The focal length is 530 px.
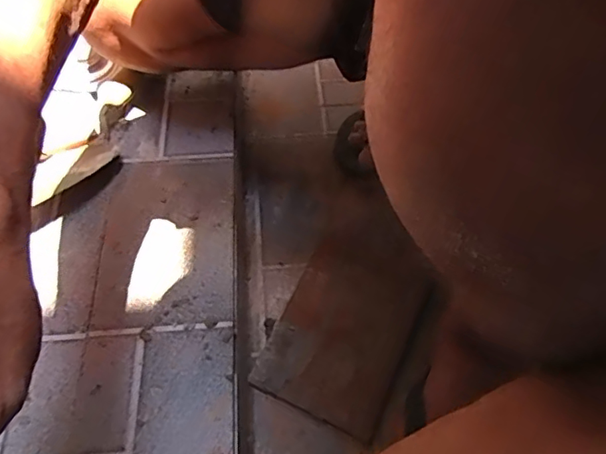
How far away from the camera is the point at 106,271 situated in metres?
0.504

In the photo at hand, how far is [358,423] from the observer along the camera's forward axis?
1.626 feet

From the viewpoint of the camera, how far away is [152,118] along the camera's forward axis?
2.017 ft

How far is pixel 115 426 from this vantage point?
42.5 cm

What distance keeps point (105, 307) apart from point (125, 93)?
10.03 inches

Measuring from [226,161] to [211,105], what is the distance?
0.089 meters

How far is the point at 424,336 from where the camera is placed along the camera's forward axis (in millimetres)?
523

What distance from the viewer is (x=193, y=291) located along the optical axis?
1.614 ft

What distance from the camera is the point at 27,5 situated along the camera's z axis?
23.3 centimetres

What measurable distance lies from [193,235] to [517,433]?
1.194 feet

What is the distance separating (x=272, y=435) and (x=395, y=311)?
16.9cm

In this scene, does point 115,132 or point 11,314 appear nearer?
point 11,314

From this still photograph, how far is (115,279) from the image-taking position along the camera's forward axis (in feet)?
1.635

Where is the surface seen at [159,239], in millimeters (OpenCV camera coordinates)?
(-141, 12, 521)

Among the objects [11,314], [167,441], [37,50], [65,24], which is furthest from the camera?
[167,441]

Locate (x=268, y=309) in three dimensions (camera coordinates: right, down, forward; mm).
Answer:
(-36, 88, 569)

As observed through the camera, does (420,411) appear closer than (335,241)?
Yes

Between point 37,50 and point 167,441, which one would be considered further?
point 167,441

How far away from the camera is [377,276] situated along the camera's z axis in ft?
1.864

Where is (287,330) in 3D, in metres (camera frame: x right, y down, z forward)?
(-0.016, 0.106, 0.548)

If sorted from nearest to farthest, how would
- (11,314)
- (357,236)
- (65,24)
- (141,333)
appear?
(11,314)
(65,24)
(141,333)
(357,236)

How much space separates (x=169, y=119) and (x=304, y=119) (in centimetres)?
20.4

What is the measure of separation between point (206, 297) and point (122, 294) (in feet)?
0.254
